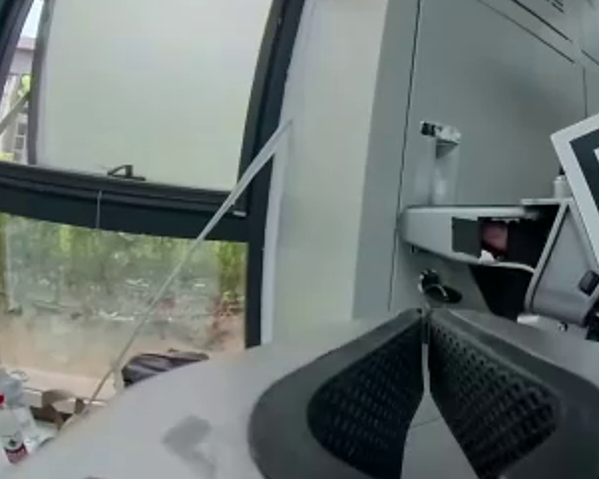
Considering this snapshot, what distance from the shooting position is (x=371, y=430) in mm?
87

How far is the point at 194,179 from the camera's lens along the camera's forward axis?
957mm

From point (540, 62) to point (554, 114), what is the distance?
0.065 m

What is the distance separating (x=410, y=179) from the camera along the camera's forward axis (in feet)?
0.699

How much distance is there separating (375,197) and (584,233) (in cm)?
14.1

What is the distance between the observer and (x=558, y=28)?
217mm

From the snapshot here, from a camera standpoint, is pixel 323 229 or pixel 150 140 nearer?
pixel 323 229

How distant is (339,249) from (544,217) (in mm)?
161

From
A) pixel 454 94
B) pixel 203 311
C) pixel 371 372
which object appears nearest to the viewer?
pixel 371 372

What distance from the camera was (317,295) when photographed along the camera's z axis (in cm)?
31.0

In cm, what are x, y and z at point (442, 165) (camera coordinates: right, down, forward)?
(11.3, -5.7, 21.7)

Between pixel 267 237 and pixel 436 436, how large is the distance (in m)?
0.650

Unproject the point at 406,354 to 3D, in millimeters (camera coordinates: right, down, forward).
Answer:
(34, 41, 100)

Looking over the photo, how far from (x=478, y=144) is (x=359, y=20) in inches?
6.70

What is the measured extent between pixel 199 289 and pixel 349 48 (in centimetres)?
88.8

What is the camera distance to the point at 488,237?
142 millimetres

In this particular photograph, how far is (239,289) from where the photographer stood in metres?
1.004

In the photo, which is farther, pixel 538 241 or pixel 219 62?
pixel 219 62

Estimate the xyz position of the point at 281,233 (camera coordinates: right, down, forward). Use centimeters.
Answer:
(-3.2, -1.0, 56.1)

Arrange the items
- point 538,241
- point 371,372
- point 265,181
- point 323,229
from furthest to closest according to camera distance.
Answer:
point 265,181
point 323,229
point 538,241
point 371,372

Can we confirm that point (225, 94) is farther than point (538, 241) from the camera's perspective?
Yes

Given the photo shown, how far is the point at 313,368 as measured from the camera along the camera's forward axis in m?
0.082

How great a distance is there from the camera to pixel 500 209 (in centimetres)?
13.0
